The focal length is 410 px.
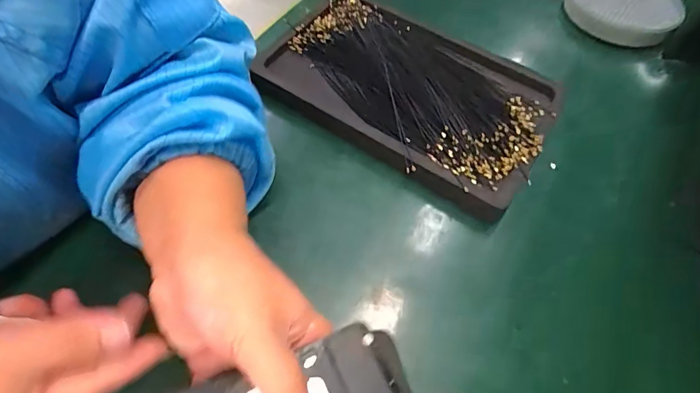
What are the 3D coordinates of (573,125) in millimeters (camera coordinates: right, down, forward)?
(202, -64, 375)

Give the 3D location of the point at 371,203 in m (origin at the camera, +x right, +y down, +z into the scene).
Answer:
(0.016, 0.005, 0.305)

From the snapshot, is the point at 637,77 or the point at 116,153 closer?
the point at 116,153

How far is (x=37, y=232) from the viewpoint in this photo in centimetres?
25.7

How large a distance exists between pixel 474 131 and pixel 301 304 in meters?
0.202

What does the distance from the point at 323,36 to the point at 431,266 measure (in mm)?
229

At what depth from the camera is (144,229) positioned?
0.222 meters

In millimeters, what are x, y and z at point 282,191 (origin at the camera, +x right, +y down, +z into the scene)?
(-52, -4, 312)

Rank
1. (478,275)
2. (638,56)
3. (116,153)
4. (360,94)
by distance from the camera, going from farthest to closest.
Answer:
(638,56) > (360,94) > (478,275) > (116,153)

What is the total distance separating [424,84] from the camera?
1.176 ft

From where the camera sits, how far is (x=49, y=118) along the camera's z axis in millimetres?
210

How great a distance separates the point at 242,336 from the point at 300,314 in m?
0.036

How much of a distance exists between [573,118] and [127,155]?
362mm

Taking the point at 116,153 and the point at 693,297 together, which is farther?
the point at 693,297

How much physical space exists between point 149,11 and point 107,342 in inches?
6.76

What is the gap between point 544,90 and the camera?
35.5 cm

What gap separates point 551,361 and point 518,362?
0.022m

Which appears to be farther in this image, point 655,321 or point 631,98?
point 631,98

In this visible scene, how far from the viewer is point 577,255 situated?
299mm

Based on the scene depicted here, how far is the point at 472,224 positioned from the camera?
298 mm

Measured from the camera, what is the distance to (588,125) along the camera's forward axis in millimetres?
375

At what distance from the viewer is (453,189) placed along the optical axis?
0.304 m

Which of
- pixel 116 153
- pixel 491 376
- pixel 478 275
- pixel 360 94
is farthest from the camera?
pixel 360 94
